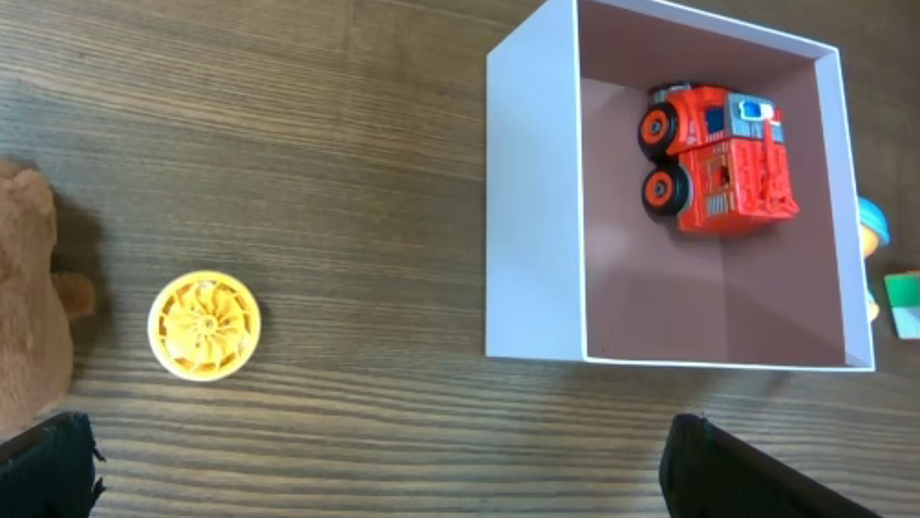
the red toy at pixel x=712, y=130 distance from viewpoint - 357mm
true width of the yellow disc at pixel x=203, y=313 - 50mm
